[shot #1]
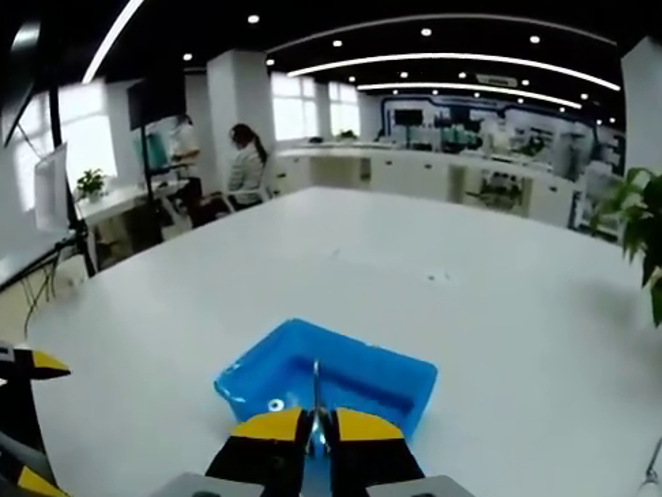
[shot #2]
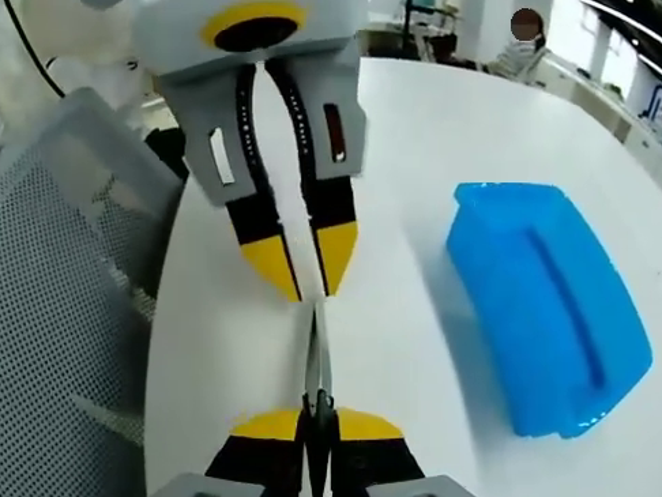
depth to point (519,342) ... 12.7 centimetres
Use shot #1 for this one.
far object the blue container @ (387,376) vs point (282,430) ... the blue container @ (387,376)
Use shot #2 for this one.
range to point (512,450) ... 11.5 centimetres
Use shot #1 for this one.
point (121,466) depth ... 15.9 centimetres
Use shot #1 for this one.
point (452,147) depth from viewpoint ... 482.8 centimetres
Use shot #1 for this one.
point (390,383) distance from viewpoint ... 25.6 centimetres
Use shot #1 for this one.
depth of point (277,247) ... 63.5 centimetres
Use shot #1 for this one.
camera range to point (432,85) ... 503.2 centimetres
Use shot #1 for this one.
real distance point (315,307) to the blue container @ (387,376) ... 18.3 centimetres
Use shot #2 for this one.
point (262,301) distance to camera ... 18.2 centimetres
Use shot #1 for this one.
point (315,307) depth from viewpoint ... 41.7 centimetres
